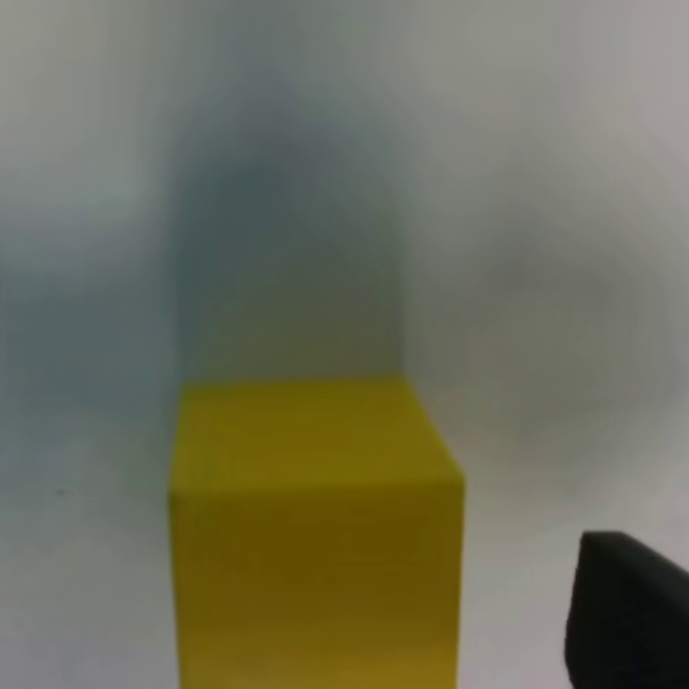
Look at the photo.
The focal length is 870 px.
**Along the viewing direction, how far away is the yellow cube at <317, 533>? Roughly is fine. Say it as you would aloud.**
twelve centimetres

